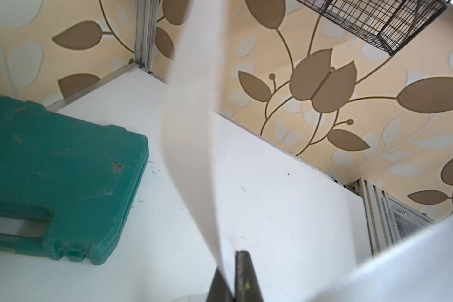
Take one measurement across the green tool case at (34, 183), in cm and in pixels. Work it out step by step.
Physical size: about 19.9 cm
Edge pixels: (26, 254), (44, 108)
Size in pixels = sqrt((44 - 26)^2 + (254 - 108)^2) = 147 px
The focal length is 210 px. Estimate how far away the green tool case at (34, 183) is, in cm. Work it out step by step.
Depth = focal length * physical size / size in pixels = 210 * 19.9 / 147 = 28.4 cm
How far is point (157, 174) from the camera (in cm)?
39.6
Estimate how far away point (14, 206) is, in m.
0.251
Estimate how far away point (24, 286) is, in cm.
24.5
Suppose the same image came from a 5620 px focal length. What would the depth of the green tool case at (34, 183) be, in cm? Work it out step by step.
Depth = focal length * physical size / size in pixels = 5620 * 19.9 / 147 = 760.8 cm
